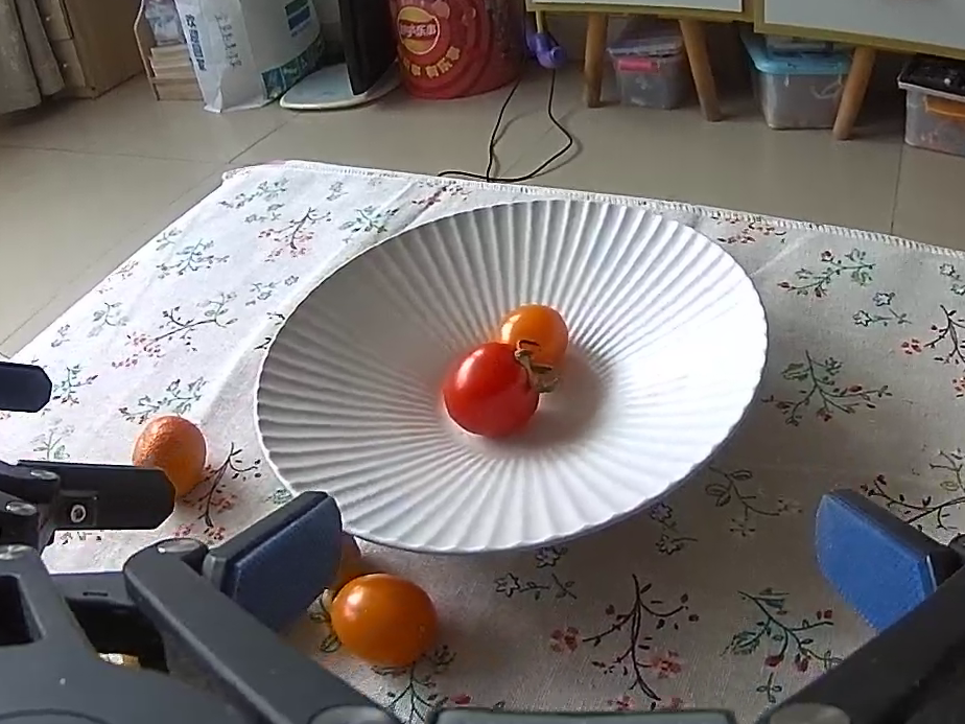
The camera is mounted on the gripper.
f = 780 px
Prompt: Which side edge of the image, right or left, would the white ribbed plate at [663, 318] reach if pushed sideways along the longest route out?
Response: Left.

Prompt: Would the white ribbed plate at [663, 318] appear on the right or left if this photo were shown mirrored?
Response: Left.

